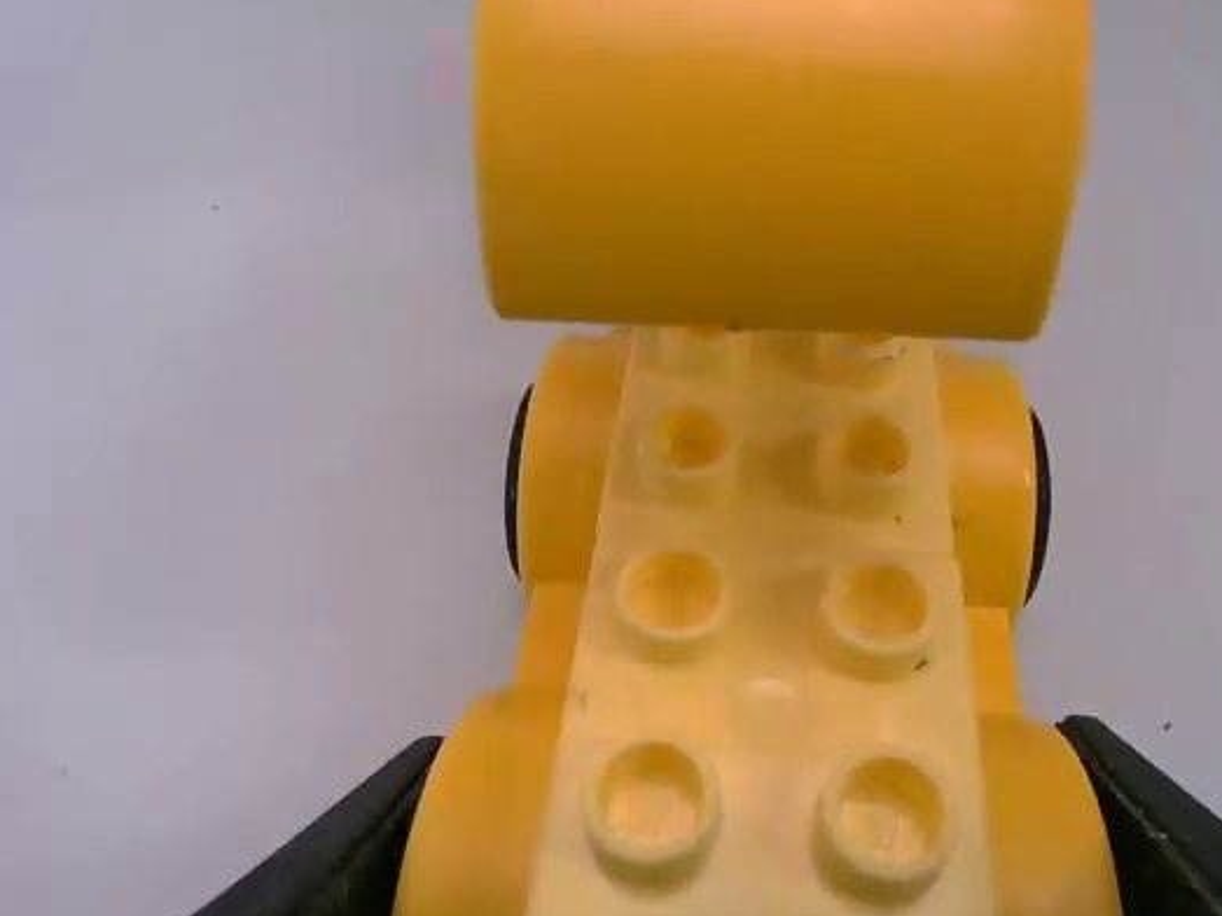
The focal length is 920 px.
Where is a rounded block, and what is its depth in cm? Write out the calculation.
Pixel: (783, 113)
Opposite edges: (475, 108), (1085, 108)
Size in pixels = 1085 - 475 = 610 px
Actual size ≈ 3.6 cm
Distance = focal length × actual size / size in pixels = 920 × 3.6 / 610 = 5.4 cm
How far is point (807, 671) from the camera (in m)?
0.068
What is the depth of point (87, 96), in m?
0.205
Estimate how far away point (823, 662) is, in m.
0.069
